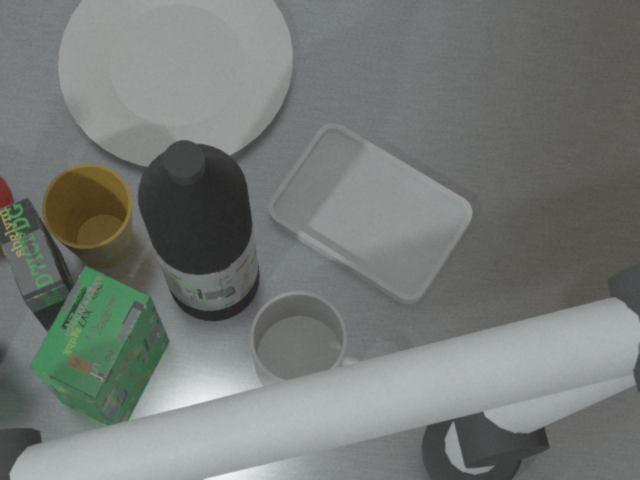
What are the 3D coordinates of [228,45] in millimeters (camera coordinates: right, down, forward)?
(-92, -196, 1389)

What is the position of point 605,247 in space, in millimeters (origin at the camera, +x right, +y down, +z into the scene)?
(275, 7, 1328)

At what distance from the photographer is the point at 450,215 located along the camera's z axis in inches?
52.55

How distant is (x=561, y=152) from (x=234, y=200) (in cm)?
41.7

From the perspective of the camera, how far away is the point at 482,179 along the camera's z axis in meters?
1.349

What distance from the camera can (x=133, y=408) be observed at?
1273 mm

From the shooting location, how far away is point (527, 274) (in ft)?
4.329

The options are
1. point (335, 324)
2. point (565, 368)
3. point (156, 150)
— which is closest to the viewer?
point (565, 368)

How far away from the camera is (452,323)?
130.5 cm

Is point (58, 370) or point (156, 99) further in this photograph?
point (156, 99)

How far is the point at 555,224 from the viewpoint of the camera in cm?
133.5

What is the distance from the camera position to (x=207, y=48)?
1.388 metres

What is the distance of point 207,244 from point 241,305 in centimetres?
21.3

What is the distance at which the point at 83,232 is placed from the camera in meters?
1.328

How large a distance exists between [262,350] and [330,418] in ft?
1.263

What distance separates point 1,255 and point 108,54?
0.230 meters
